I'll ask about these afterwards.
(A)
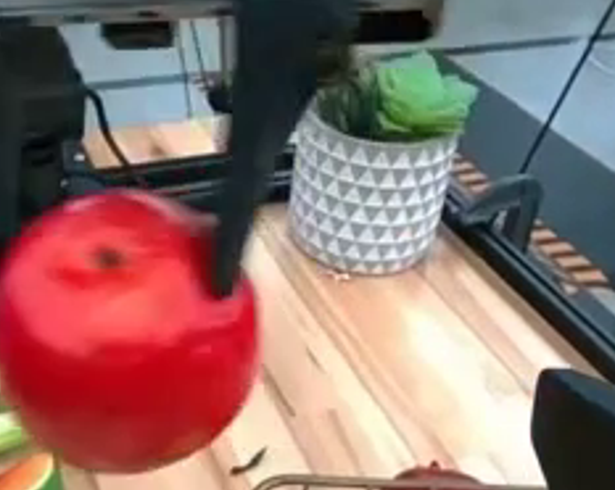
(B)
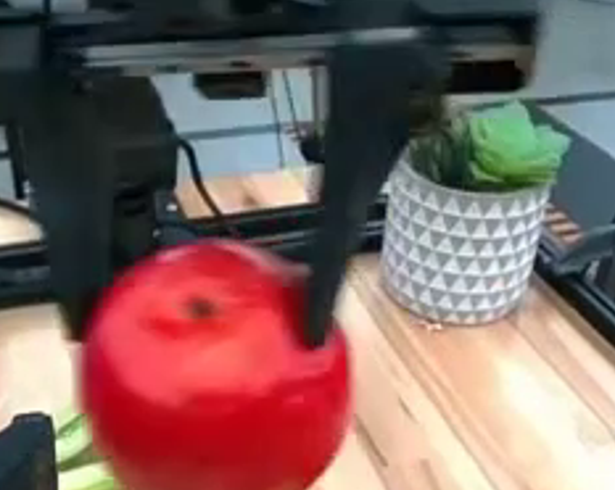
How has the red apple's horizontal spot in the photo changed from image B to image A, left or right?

Left.

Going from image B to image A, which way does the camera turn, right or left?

Right.

